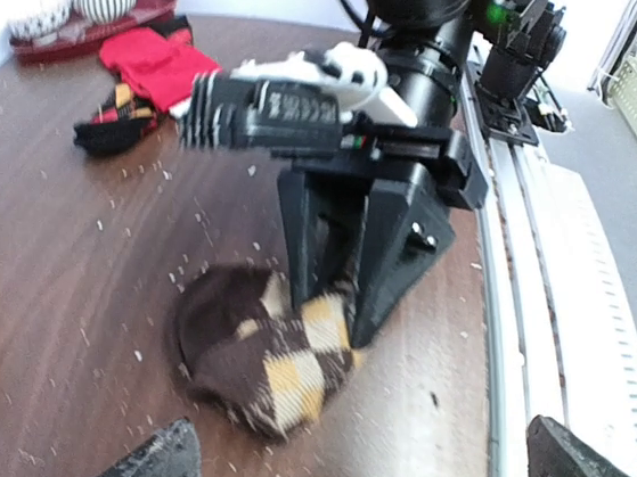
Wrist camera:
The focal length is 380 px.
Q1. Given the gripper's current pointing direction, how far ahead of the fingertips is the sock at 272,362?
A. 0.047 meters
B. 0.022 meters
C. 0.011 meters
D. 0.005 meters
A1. A. 0.047 meters

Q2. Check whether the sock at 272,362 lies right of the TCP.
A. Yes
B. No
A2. B. No

